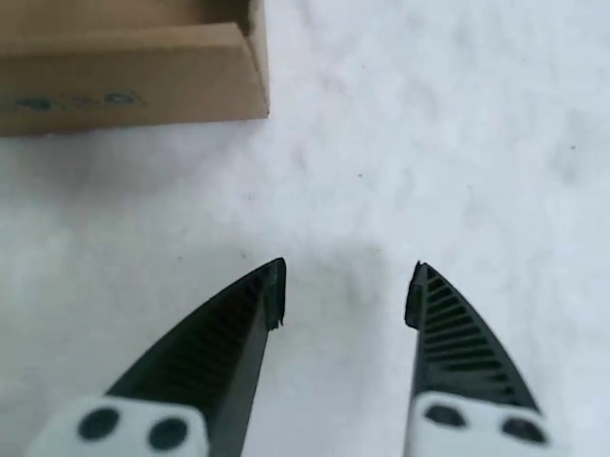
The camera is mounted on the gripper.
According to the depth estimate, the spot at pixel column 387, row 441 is 6.5 inches from the camera.
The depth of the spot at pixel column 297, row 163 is 7.0 inches.
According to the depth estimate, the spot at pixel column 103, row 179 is 6.8 inches from the camera.
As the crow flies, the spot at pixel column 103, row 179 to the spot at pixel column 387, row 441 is 6.0 inches.
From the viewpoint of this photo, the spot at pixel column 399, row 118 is 7.1 inches away.
